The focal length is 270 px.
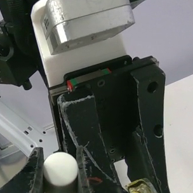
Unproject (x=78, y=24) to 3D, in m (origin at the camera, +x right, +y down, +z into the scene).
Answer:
(-0.009, -0.035, 0.136)

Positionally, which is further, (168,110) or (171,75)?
(171,75)

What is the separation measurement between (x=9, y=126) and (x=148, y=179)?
347 mm

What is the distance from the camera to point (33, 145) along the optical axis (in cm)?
48.7

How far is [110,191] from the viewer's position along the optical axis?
8.5 centimetres

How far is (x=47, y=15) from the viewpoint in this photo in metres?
0.14

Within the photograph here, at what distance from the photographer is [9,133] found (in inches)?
18.89

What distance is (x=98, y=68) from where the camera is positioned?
0.19 m

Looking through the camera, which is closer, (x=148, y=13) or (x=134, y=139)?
(x=134, y=139)

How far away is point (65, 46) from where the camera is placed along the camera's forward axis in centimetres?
15.1

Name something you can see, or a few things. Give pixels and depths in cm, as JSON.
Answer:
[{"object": "cap", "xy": [60, 169], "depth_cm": 11.3}]

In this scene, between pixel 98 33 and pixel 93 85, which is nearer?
pixel 98 33

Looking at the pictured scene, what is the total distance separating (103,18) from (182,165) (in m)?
0.47

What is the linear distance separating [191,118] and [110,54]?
19.59 inches

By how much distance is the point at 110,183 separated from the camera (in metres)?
0.09

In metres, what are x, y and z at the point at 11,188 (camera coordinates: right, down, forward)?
(-0.028, 0.030, 0.084)

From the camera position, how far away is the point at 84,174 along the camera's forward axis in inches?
3.93

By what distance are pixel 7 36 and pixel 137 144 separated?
17.9 centimetres
